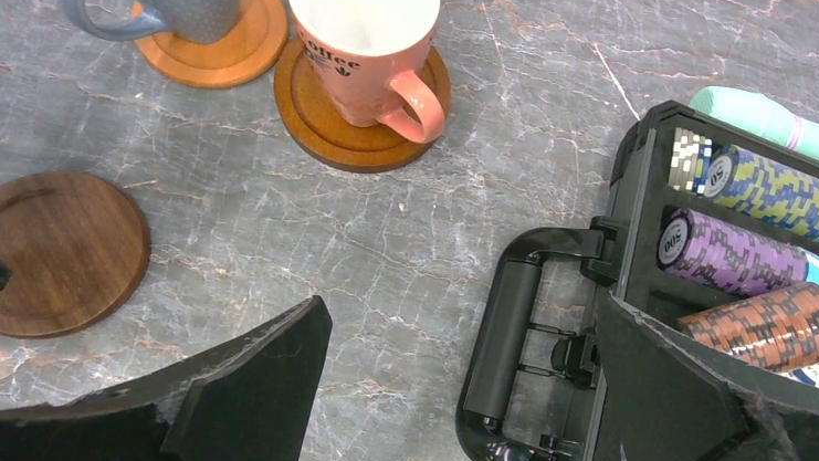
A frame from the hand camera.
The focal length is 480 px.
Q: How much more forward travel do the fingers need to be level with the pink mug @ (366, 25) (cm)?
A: 13.2 cm forward.
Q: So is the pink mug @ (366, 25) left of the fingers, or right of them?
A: It's left for the pink mug @ (366, 25).
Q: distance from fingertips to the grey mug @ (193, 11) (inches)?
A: Roughly 9.4 in.
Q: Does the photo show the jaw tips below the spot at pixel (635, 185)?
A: Yes.
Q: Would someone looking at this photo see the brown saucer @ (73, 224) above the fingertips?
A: Yes.
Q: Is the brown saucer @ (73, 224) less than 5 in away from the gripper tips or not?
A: no
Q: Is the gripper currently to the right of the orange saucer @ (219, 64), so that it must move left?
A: yes
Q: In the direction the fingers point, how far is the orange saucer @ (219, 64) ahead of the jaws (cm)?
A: 19.2 cm along the approach axis.
